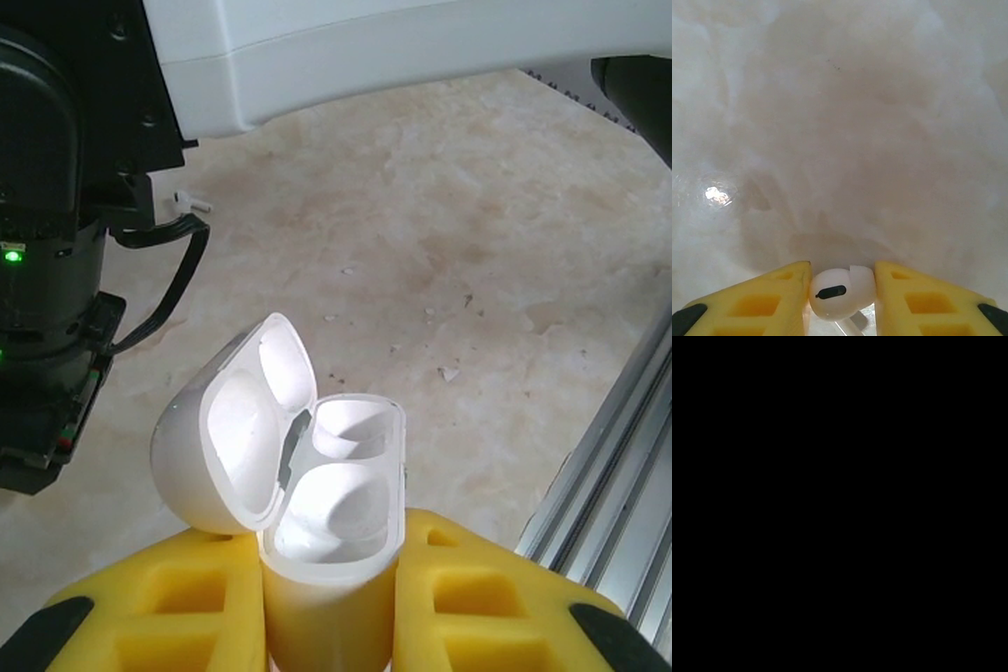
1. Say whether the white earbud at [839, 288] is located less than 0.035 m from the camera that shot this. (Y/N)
N
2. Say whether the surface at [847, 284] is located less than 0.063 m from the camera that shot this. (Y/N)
N
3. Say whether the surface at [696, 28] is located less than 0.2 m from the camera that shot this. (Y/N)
Y
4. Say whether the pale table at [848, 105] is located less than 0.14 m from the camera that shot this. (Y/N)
Y
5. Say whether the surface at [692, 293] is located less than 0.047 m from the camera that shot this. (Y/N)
N
